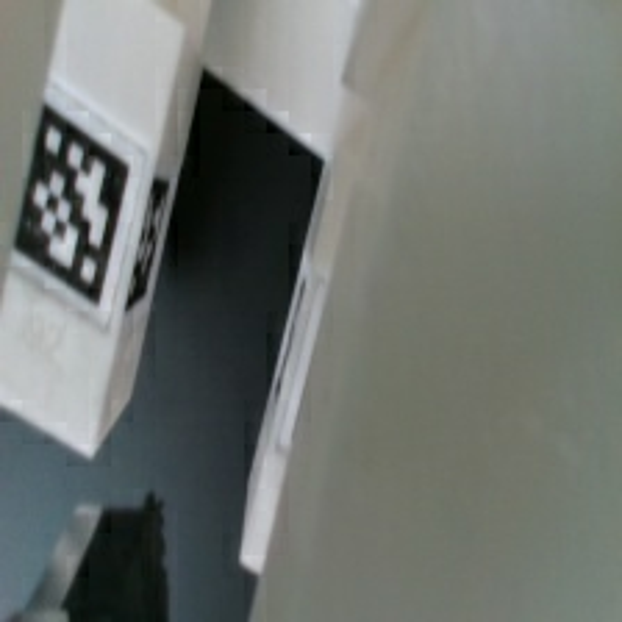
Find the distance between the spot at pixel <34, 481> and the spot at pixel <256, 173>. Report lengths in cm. 10.0 cm
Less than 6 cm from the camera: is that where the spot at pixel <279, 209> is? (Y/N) N
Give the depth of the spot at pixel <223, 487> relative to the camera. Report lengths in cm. 15.1 cm
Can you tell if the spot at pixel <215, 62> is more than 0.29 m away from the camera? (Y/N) N
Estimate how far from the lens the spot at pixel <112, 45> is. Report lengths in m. 0.101 m
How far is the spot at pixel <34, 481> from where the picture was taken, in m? 0.153 m
